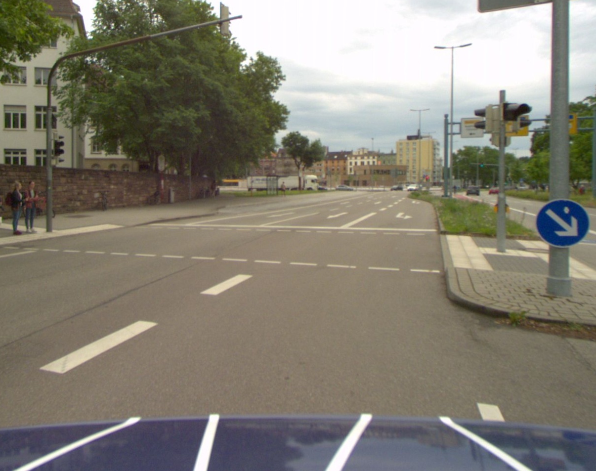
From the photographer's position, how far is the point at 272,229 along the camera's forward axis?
16186 millimetres

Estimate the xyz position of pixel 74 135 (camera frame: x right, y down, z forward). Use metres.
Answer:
(-18.19, -8.01, 33.06)

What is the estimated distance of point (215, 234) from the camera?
14927 millimetres

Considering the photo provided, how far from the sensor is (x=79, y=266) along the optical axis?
895 cm

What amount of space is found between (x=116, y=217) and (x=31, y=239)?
7.09 m

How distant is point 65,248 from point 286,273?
6806mm

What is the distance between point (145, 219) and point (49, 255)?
9.23 metres

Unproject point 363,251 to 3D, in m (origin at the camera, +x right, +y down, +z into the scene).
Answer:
(1.41, 0.34, 11.30)

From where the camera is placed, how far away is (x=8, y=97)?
1212 inches

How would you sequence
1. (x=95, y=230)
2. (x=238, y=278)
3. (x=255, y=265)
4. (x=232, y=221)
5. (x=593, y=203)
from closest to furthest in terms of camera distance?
1. (x=238, y=278)
2. (x=255, y=265)
3. (x=95, y=230)
4. (x=232, y=221)
5. (x=593, y=203)

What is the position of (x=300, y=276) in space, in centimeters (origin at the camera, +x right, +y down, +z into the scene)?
(-6, 71, 833)

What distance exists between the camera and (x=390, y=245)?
12.3 metres

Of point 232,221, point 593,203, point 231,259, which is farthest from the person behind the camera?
point 593,203

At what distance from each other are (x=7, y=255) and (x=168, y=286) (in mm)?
5928

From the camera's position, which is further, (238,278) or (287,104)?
(287,104)

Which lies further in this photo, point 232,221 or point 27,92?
point 27,92

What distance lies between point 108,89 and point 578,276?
31101mm

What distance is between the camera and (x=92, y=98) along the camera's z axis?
86.0ft

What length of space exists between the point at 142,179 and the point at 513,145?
23.7 metres

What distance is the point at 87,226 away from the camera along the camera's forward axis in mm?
16602

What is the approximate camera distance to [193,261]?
31.7 feet

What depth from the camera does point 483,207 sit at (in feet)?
72.5

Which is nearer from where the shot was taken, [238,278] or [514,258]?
[238,278]
